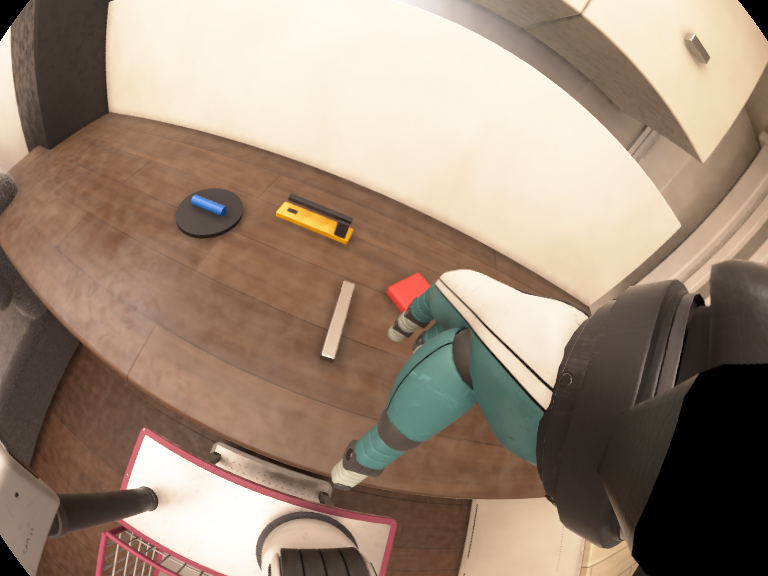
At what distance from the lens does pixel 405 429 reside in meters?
0.095

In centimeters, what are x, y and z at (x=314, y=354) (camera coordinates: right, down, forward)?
(-12.9, 12.3, 48.9)

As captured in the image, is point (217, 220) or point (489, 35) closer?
point (217, 220)

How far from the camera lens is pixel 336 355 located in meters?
0.505

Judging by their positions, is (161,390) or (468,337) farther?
(161,390)

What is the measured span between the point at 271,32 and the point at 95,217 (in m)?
0.698

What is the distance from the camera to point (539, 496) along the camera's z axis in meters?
0.449

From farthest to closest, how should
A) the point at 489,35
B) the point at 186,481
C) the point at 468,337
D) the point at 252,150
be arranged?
the point at 489,35, the point at 252,150, the point at 186,481, the point at 468,337

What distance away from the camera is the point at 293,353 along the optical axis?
18.69 inches

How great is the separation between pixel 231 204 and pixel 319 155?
338mm

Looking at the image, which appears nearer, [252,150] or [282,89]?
[282,89]

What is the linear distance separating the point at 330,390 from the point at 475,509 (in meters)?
1.374

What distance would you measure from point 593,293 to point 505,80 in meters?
0.932

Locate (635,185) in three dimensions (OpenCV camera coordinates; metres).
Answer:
(0.815, -0.332, 0.582)

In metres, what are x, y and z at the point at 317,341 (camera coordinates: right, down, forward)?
(-0.126, 0.102, 0.507)

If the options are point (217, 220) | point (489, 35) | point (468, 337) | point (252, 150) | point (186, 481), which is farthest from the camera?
point (489, 35)

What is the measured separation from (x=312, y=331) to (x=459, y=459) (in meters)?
0.389

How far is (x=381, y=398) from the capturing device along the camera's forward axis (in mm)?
486

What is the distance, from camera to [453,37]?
460 millimetres

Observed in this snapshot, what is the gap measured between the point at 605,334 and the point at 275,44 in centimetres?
91.7

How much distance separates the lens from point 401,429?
96 mm

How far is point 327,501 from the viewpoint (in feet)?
2.597

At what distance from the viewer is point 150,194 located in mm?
531
